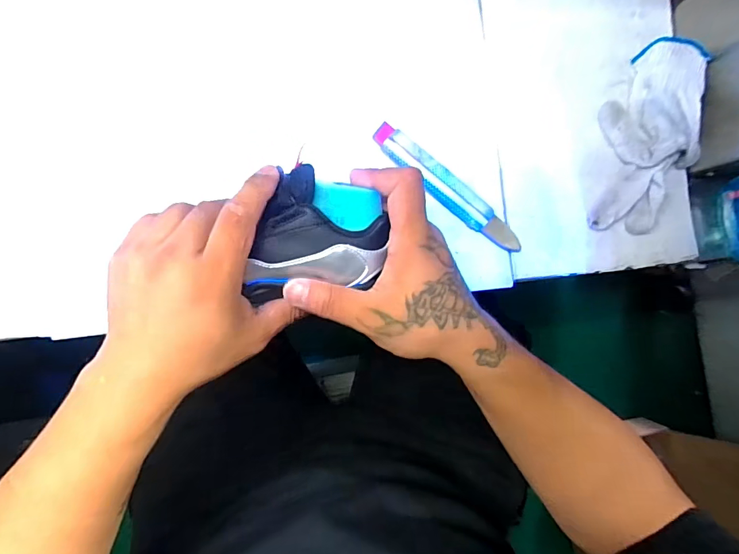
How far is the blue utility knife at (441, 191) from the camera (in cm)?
39.3
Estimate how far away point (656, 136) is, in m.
0.387
